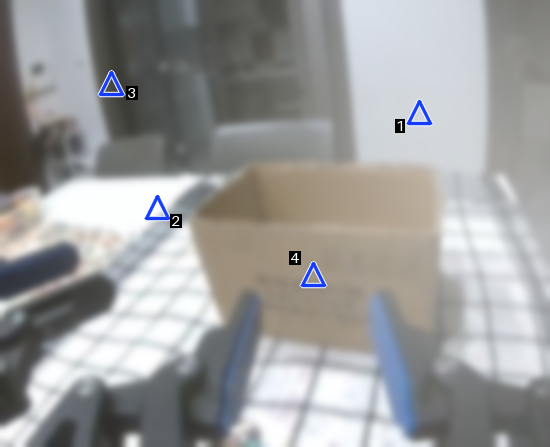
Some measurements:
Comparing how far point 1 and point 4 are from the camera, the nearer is point 4.
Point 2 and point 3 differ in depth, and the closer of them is point 2.
